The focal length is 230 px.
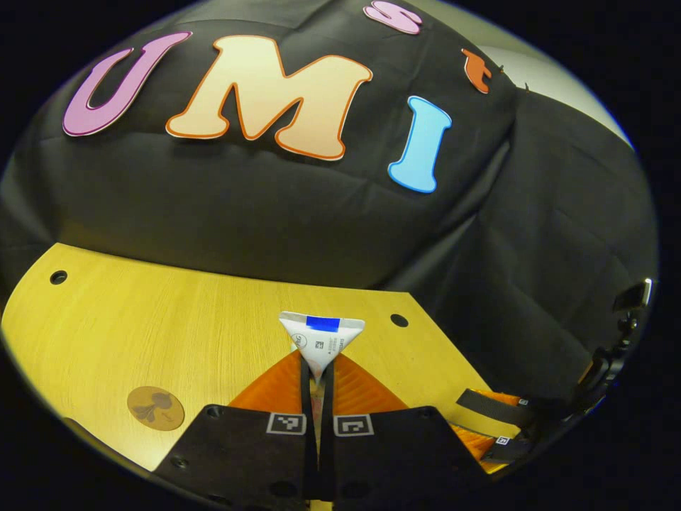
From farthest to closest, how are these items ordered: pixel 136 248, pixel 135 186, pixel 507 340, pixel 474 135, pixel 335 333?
pixel 507 340
pixel 474 135
pixel 136 248
pixel 135 186
pixel 335 333

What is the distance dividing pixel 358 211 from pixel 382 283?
0.936 feet

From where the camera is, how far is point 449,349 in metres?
0.520

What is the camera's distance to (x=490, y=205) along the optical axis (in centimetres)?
62.8

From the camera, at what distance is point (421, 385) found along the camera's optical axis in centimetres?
37.0

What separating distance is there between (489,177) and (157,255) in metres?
0.972

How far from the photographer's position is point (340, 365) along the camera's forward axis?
11.7cm

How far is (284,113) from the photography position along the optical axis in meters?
0.333

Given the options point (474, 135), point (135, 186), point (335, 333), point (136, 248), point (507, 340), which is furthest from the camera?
point (507, 340)

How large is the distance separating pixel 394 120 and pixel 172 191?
1.610 feet

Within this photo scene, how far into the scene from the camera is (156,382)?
0.184 m

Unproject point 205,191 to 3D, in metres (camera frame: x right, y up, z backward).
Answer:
(-0.256, 0.141, -0.364)

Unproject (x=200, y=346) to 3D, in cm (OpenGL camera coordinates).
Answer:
(-22.1, -16.6, -28.4)

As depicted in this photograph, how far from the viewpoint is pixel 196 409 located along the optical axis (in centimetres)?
18.4

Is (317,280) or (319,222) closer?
(319,222)

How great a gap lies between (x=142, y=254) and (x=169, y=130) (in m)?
0.312

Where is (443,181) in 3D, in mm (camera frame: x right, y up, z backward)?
(283, 227, -542)

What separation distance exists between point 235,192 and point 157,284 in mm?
273

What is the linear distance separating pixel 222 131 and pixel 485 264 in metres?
0.834

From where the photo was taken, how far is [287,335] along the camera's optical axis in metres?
0.392

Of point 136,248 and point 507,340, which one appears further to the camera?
point 507,340

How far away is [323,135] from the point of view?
0.385m

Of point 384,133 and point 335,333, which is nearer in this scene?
point 335,333
